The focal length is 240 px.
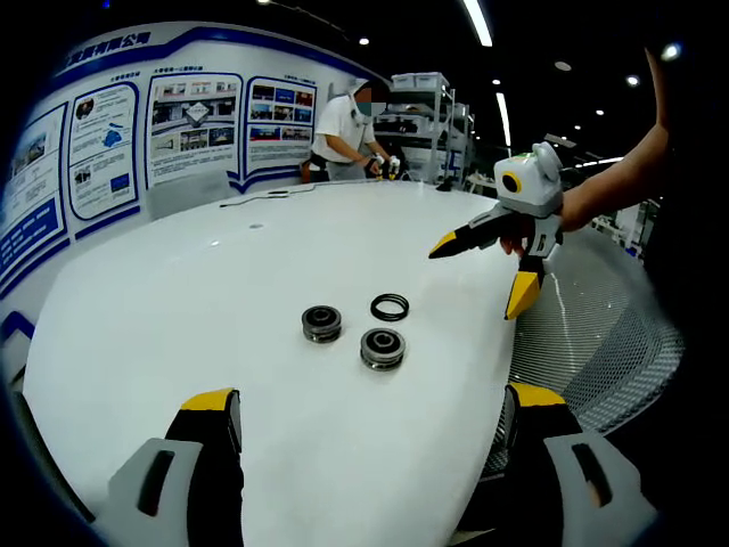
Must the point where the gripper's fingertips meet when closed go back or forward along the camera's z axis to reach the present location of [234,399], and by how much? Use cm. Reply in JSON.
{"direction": "back", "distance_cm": 2.5}

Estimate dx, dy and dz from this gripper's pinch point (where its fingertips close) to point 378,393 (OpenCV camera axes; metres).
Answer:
(0.005, 0.037, 0.071)

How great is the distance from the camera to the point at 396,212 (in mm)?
750

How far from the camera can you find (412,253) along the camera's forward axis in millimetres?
457

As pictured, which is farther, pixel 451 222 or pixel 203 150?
pixel 203 150

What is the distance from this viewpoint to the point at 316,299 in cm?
30.5

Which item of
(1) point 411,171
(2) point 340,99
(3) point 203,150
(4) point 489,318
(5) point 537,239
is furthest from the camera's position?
(1) point 411,171

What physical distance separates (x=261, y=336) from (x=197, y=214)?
2.544 feet

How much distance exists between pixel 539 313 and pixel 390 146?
2628 mm

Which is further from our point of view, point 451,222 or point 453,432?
point 451,222

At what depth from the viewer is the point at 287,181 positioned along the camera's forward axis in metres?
2.478

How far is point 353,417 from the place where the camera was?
0.539 ft

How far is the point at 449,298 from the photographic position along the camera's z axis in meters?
0.326

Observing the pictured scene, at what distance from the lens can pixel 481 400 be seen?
177 millimetres

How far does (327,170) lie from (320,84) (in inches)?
65.74

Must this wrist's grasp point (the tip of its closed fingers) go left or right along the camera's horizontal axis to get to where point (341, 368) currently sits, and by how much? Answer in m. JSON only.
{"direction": "left", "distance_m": 0.029}

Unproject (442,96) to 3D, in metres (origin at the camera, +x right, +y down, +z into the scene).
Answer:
(0.784, -1.955, 1.948)

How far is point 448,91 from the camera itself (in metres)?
2.036

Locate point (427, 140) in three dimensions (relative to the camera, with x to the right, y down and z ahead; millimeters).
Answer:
(633, -1497, 2251)

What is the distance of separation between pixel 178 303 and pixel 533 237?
454 mm

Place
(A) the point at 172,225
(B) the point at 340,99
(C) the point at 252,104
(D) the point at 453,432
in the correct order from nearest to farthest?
(D) the point at 453,432, (A) the point at 172,225, (B) the point at 340,99, (C) the point at 252,104

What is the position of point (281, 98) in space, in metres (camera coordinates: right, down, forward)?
(-0.917, -1.902, 1.895)

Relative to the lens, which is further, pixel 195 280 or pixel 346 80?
pixel 346 80

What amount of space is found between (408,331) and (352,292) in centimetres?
10.0

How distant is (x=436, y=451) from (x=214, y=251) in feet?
1.646

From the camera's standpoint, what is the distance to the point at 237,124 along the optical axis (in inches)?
66.07

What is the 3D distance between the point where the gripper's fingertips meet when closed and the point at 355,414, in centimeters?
7.1
